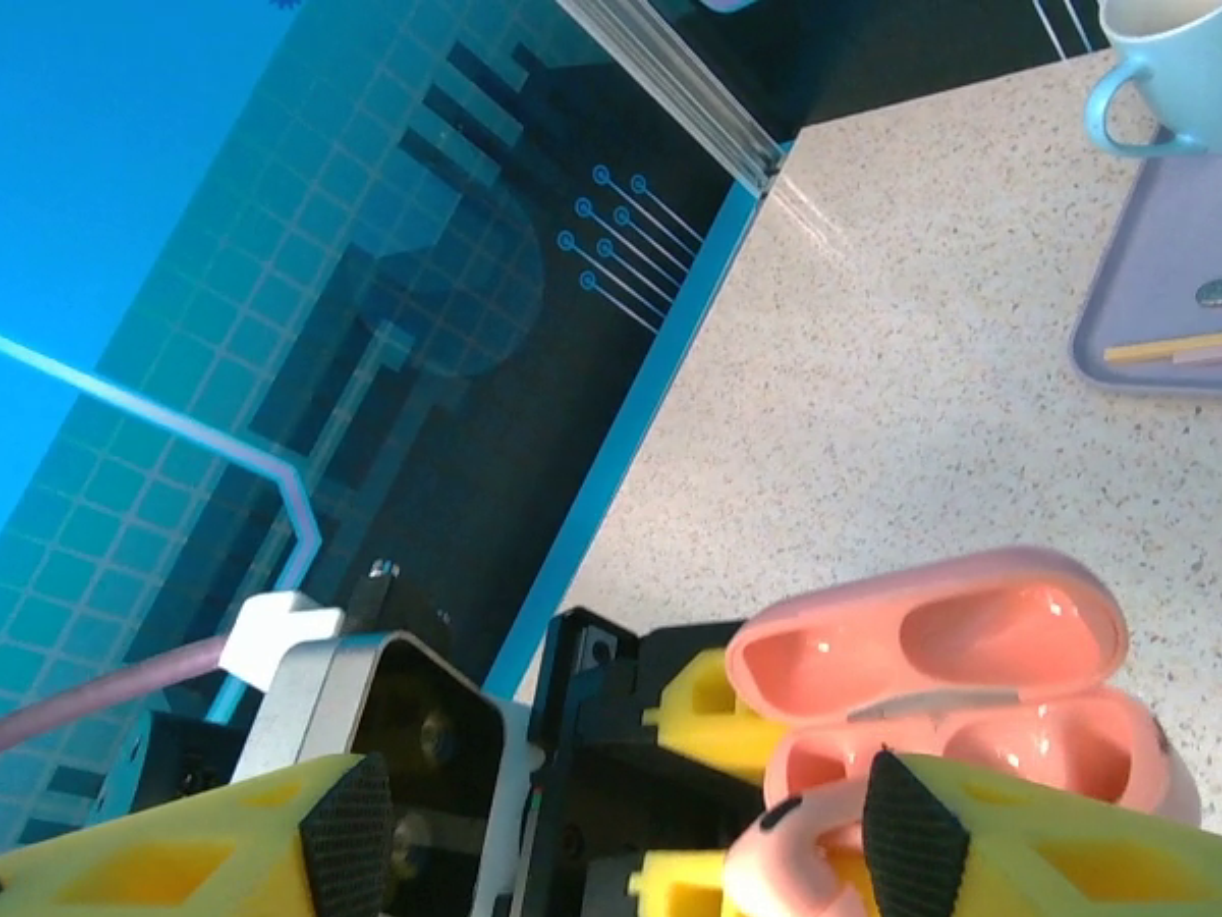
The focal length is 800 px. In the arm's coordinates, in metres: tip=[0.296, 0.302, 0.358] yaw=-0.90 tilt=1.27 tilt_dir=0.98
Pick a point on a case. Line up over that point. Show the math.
Case: at (958, 683)
Spot straight below the gripper: (827, 860)
Offset right in the image ≈ 0.025 m
Offset up in the image ≈ 0.021 m
Image right, in the arm's axes = (cos(yaw), sin(yaw)) = (cos(-0.90), sin(-0.90)) = (0.622, -0.783)
Image up, in the arm's axes = (-sin(yaw), cos(yaw)) = (0.783, 0.622)
Move = offset right · image right + offset up · image up = 0.025 · (0.622, -0.783) + 0.021 · (0.783, 0.622) = (0.032, -0.007) m
New position = tip + move = (0.296, 0.302) + (0.032, -0.007) = (0.328, 0.295) m
Length of the move = √(0.032² + (-0.007)²) = 0.033 m
Lined up before moving (within 0.02 m)? 0.033 ≥ 0.02, so no
